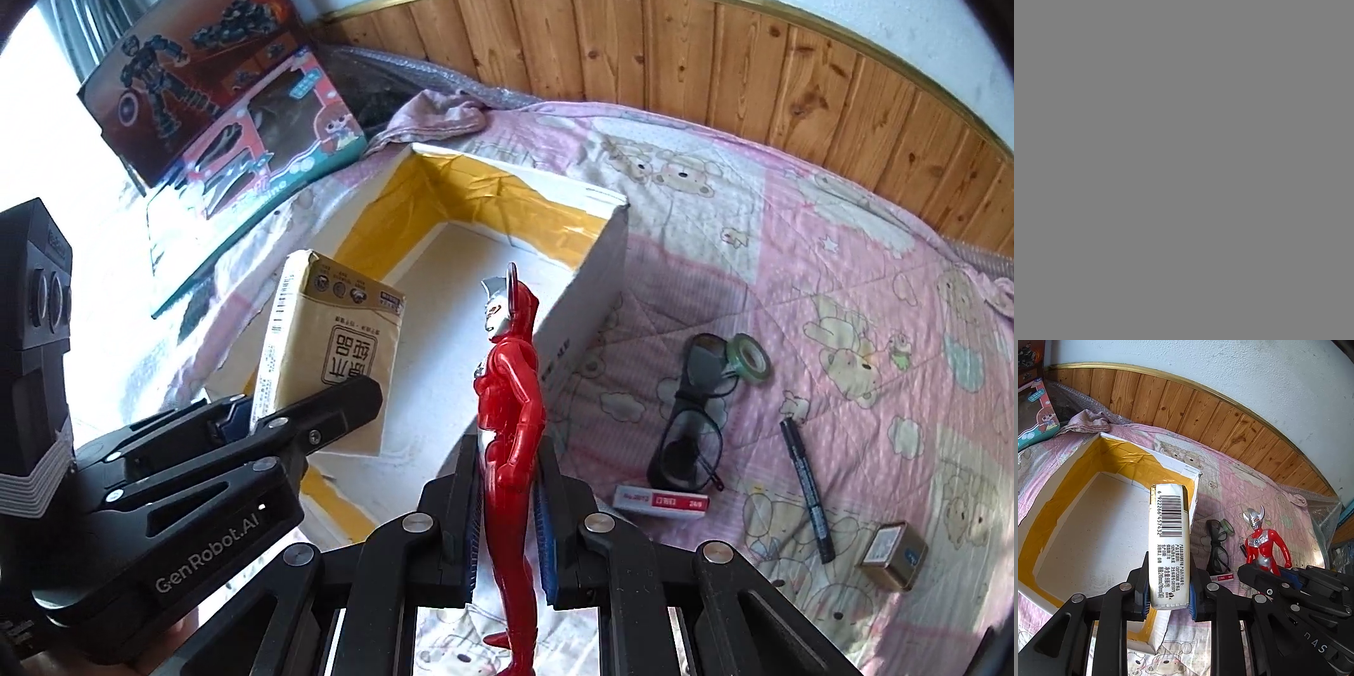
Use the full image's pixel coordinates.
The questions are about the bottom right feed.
required jaw opening for the tissue pack at (1170,542) (m): 0.023
